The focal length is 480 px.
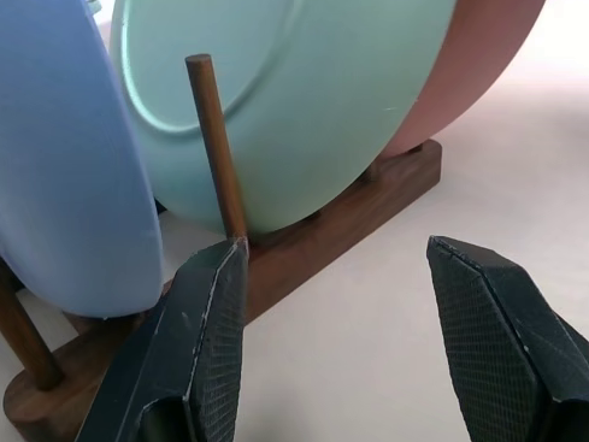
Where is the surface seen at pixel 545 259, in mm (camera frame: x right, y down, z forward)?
(102, 16, 194)

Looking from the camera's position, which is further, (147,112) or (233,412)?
(147,112)

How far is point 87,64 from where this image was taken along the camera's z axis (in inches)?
3.16

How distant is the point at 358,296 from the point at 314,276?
0.02 meters

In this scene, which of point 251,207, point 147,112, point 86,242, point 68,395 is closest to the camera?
point 86,242

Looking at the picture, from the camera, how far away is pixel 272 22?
160mm

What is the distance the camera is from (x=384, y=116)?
0.16 meters

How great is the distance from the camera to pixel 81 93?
0.269 feet

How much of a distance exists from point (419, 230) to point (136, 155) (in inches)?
6.12

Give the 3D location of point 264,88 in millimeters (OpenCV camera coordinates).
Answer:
(-10, -44, 155)

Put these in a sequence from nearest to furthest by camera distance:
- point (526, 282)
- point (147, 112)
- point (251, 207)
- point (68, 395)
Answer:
point (526, 282) → point (68, 395) → point (251, 207) → point (147, 112)

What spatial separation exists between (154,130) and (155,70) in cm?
3.7

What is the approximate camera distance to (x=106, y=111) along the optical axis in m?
0.09

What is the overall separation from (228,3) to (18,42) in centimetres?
12.7

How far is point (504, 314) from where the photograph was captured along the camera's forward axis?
0.07 meters

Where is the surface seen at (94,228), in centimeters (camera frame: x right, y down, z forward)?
(-4.2, 0.2, 10.0)

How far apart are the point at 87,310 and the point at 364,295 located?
0.10 m

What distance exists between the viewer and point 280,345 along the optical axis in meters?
0.17

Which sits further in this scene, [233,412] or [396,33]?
[396,33]

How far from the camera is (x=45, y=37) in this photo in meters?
0.08

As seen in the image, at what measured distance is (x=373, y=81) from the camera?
0.491ft

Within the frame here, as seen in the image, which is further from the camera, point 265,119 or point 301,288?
point 301,288

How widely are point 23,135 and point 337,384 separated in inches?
4.59
